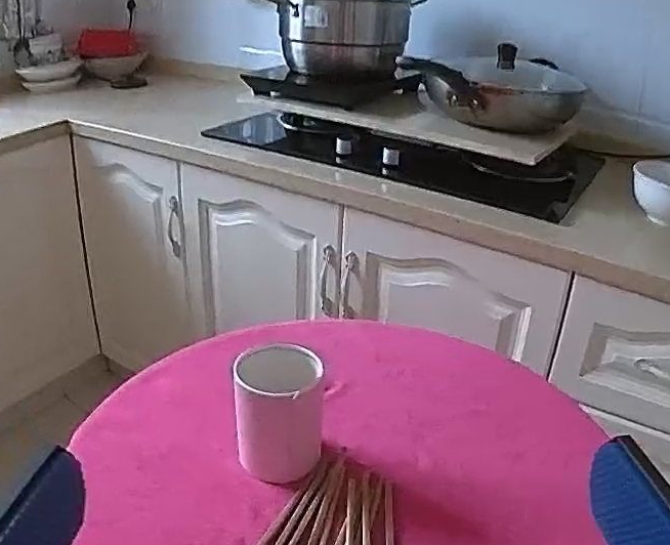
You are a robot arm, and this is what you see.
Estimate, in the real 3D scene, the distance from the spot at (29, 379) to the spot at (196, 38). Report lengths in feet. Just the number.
3.7
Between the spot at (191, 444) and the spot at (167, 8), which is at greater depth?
spot at (167, 8)
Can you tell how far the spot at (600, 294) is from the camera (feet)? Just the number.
2.8
